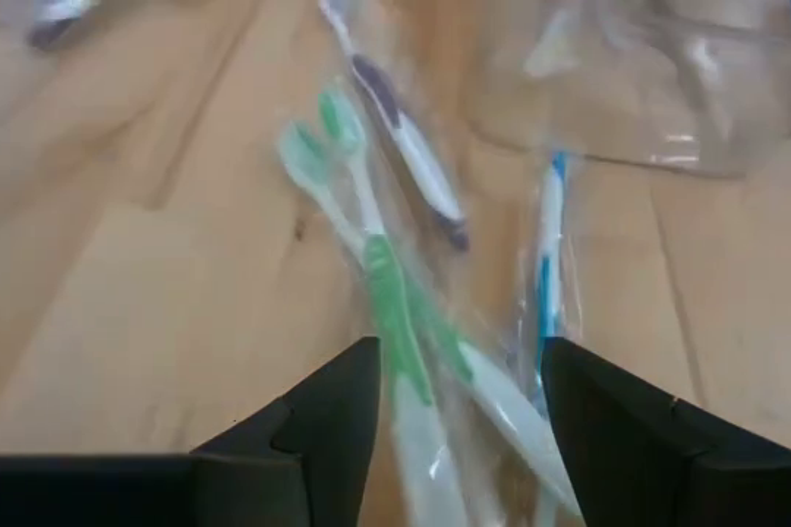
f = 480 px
Operator: how far ahead along the gripper direction is the blue toothbrush located at (547, 278)
(Unit: centimeters) Just the number.
Robot: 7
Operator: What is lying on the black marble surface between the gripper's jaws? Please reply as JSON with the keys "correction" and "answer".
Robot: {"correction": "The surface is light brown wood, not black marble.", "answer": "two green and white toothbrushes"}
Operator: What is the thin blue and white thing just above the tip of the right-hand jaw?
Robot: It is a blue and white toothbrush in a clear wrapper.
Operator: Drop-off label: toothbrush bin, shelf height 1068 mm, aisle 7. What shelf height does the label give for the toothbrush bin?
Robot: The label gives a shelf height of 1068 mm.
Operator: How much farther forward along the tool axis is the green toothbrush located at (393, 315) than the fingertips (centimeters)? Just the number.
Robot: 5
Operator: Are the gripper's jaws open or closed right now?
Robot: Open, with a gap between them.
